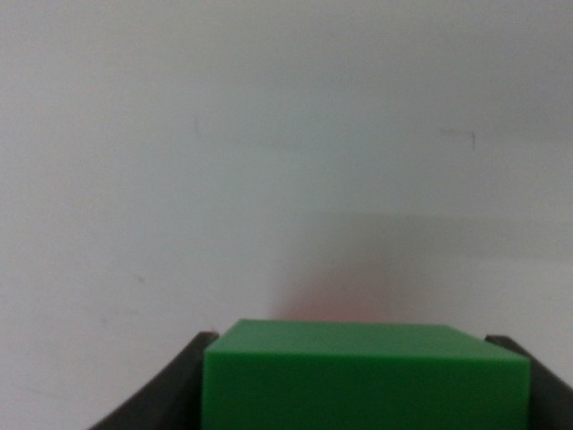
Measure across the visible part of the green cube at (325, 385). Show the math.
Physical size ≈ 5.4 cm
Opposite edges: (203, 385), (528, 385)
Apparent size = 528 - 203 = 325 px
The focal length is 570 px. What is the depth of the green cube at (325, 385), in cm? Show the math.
Depth = focal length × physical size / apparent size = 570 × 5.4 / 325 = 9.5 cm
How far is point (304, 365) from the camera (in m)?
0.097
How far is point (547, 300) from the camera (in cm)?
23.1
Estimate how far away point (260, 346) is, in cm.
11.5
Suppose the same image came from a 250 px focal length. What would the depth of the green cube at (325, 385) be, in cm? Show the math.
Depth = focal length × physical size / apparent size = 250 × 5.4 / 325 = 4.2 cm
